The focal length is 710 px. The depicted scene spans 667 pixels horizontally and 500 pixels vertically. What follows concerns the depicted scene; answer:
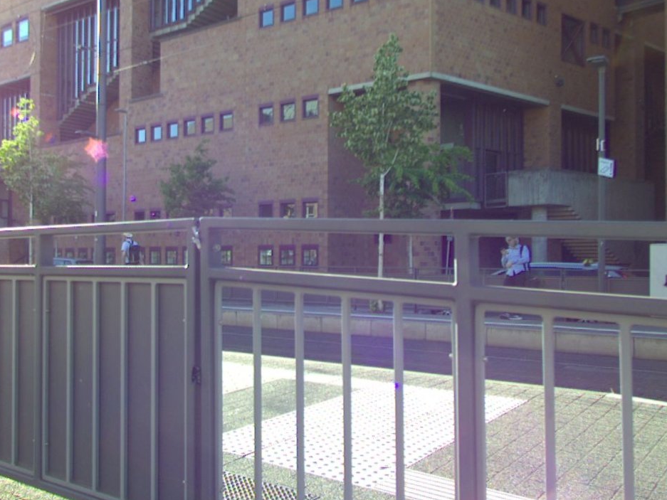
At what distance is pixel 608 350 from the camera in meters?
10.8

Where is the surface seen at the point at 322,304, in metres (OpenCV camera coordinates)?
(-0.31, 1.22, 16.63)

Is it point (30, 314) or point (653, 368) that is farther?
point (30, 314)

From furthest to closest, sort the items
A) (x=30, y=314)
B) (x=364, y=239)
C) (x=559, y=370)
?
(x=364, y=239) > (x=30, y=314) > (x=559, y=370)

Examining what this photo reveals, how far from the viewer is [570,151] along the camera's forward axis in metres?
38.6

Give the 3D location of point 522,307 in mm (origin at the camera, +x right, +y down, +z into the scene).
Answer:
(3440, 1052, 14210)

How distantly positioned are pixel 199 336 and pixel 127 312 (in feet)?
13.1

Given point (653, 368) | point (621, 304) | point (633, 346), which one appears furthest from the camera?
point (621, 304)

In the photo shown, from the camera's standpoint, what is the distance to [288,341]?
12.3 m

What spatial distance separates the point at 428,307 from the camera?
50.5 feet

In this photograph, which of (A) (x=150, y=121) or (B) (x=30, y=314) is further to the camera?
(A) (x=150, y=121)

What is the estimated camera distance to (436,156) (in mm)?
29094

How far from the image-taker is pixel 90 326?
46.4 feet

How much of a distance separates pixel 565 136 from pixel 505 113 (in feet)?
17.8

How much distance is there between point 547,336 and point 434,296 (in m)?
4.26

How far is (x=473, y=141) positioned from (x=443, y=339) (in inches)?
860

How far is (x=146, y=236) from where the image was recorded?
36.5 metres

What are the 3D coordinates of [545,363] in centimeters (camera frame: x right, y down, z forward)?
(268, 144, 992)

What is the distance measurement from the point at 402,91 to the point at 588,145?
27.9m

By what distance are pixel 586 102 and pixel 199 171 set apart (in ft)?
63.3

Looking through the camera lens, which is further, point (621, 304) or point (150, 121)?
point (150, 121)

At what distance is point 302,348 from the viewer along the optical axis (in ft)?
36.7

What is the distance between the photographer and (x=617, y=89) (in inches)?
1629
